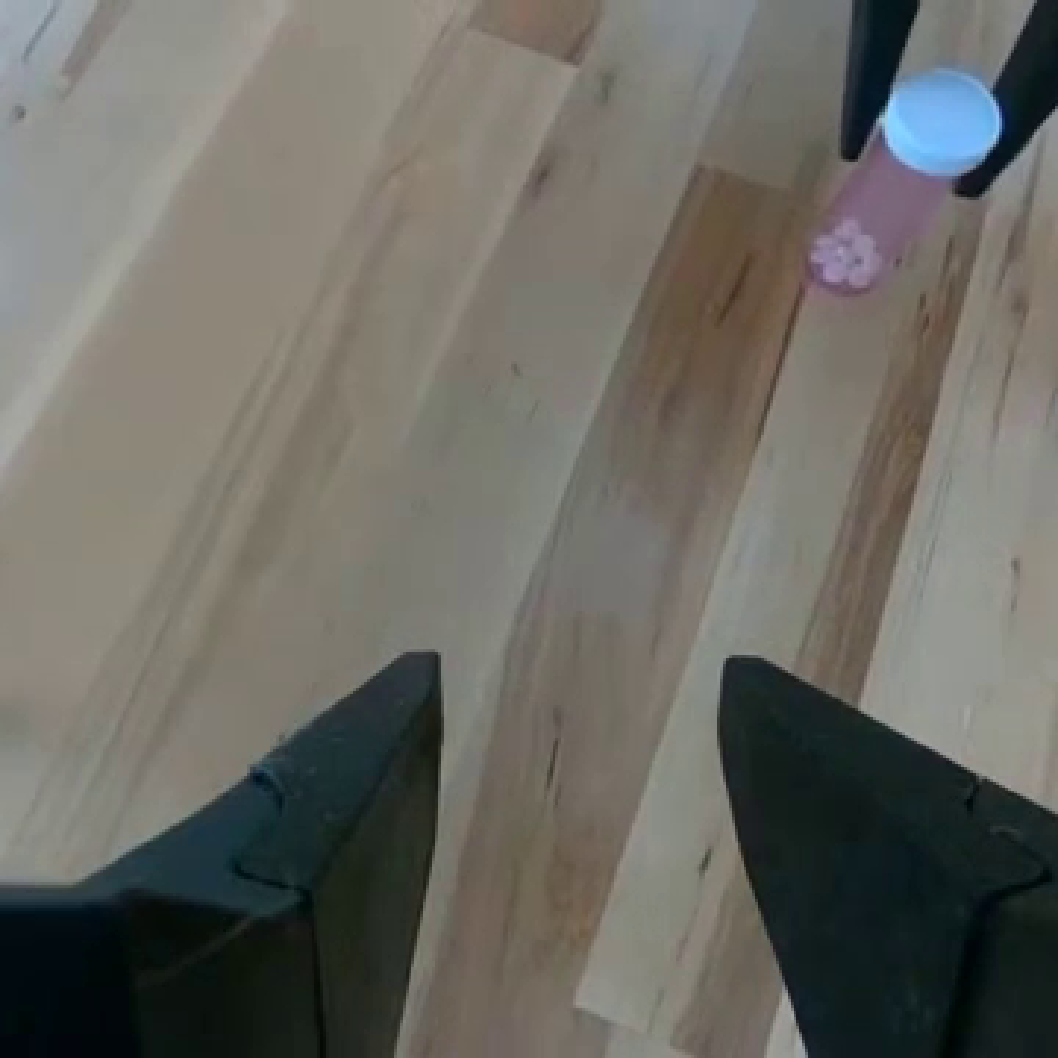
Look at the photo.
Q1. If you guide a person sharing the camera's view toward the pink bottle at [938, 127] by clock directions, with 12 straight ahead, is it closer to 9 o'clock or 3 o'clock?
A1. 3 o'clock

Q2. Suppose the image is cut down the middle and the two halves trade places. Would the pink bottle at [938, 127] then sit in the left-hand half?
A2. yes

